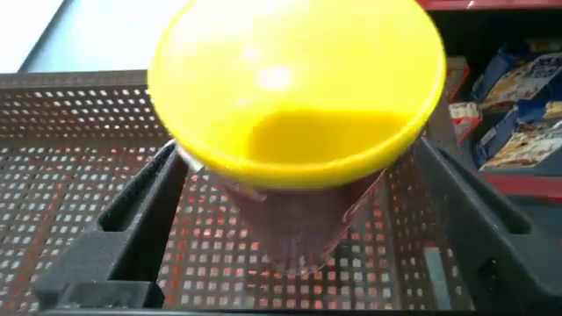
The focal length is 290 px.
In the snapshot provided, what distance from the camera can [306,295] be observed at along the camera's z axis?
0.238 m

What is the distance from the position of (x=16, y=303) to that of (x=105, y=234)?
0.270 m

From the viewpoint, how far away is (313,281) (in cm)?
24.3

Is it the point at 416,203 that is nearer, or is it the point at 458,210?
the point at 458,210

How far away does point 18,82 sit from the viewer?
25.6cm

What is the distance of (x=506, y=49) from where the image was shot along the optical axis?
1.622 feet

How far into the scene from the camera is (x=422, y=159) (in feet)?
0.384

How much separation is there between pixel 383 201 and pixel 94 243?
0.792ft

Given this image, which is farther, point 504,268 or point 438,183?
point 438,183

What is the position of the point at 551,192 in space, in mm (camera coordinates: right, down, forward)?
(518, 62, 541)

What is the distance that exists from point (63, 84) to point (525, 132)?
0.615 metres

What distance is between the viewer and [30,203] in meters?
0.283

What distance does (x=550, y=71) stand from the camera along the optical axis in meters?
0.510

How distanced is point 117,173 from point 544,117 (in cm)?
56.5

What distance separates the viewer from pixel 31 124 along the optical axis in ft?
0.930

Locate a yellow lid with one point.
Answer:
[299,96]

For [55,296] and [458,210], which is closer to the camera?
[55,296]

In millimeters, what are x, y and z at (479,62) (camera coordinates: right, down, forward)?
(399, -197, 571)
